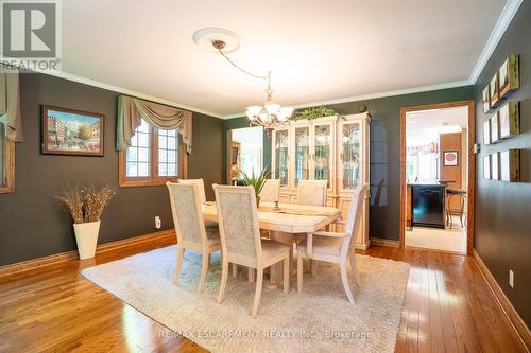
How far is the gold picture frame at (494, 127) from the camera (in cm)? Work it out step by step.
Endpoints: (494, 113), (495, 142)
True span ≈ 26.0 cm
Span in pixels = √((495 − 494)² + (142 − 113)²) = 29 px
Focal length ≈ 270 px
Distance from the camera = focal length × true span ÷ span in pixels = 270 × 26.0 ÷ 29 = 242.1 cm
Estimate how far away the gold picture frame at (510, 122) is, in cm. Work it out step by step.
Endpoints: (508, 101), (509, 137)
True span ≈ 25.9 cm
Span in pixels = √((509 − 508)² + (137 − 101)²) = 36 px
Distance from the camera = focal length × true span ÷ span in pixels = 270 × 25.9 ÷ 36 = 194.2 cm
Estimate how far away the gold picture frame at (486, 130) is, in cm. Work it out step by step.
Endpoints: (486, 120), (486, 145)
True span ≈ 25.8 cm
Span in pixels = 145 − 120 = 25 px
Distance from the camera = focal length × true span ÷ span in pixels = 270 × 25.8 ÷ 25 = 278.6 cm
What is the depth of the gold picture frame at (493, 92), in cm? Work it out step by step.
Endpoints: (494, 73), (494, 107)
True span ≈ 30.3 cm
Span in pixels = 107 − 73 = 34 px
Distance from the camera = focal length × true span ÷ span in pixels = 270 × 30.3 ÷ 34 = 240.6 cm
